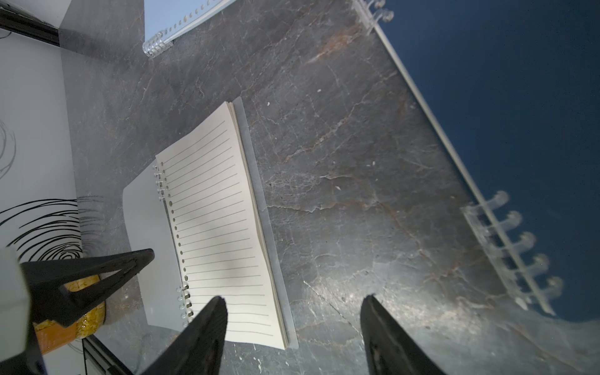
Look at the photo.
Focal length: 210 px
Q1. Should the gripper go up or down in the onboard camera view so it's aimed squarely at the dark navy notebook at (519, 113)?
A1. up

Q2. sideways offset the dark navy notebook at (519, 113) vs gripper
In centimetres, please.
A2. right 10.1 cm

Q3. From this vantage point, how far off is the dark navy notebook at (519, 113)? In centimetres, please.
A3. 9.4 cm

